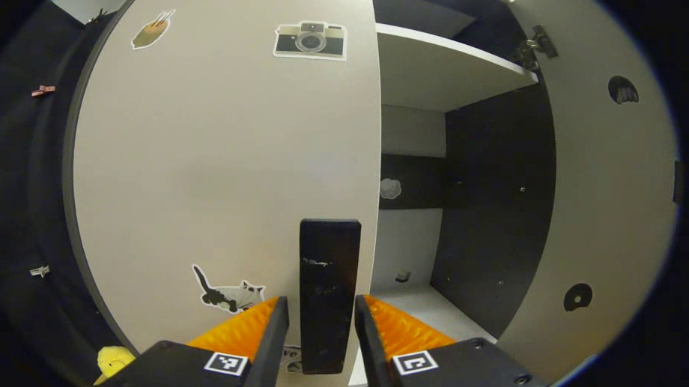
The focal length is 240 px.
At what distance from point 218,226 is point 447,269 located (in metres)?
0.47

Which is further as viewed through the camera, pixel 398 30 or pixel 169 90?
pixel 398 30

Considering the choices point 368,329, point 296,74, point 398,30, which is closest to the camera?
point 368,329

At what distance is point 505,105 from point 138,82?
439 millimetres

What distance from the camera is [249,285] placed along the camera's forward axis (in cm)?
14.6

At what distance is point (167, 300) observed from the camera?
0.14 m

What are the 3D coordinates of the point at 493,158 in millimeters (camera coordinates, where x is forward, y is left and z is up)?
(332, -243, 61)

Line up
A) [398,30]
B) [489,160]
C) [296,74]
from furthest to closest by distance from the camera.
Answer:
1. [489,160]
2. [398,30]
3. [296,74]

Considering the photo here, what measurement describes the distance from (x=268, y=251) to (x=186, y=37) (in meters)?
0.19

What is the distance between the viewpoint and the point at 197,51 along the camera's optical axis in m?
0.12

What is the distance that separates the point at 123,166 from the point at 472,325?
0.55m

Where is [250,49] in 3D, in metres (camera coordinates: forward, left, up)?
(0.124, 0.060, 0.110)

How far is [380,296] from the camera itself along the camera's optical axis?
48.6cm

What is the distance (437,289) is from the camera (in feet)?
1.59

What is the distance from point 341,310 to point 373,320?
22 mm

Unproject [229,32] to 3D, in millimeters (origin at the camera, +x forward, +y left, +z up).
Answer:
(119, 78, 130)

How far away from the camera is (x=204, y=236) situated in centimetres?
13.6

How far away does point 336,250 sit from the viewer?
0.12m

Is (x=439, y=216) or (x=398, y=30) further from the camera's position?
(x=439, y=216)

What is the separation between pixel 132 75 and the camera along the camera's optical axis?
10.7cm

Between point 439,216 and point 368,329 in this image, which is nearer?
point 368,329

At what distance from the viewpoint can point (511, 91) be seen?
26.1 cm

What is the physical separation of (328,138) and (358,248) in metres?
0.07
